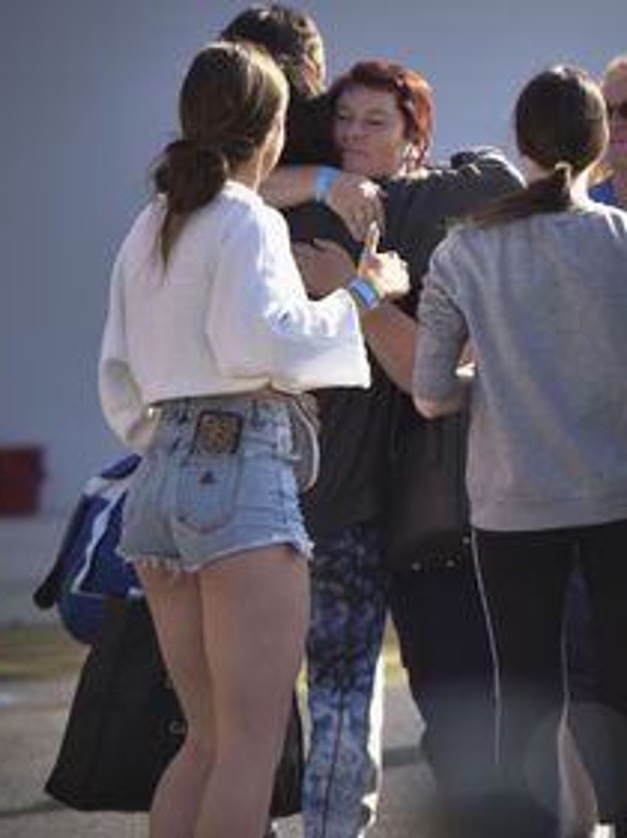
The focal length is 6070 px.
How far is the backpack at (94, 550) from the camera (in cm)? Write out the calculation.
Endpoints: (138, 457), (61, 623)
Actual size ≈ 36.9 cm
Size in pixels = √((138 − 61)² + (623 − 457)²) = 183 px
Depth = focal length × actual size ÷ size in pixels = 6070 × 36.9 ÷ 183 = 1224.0 cm
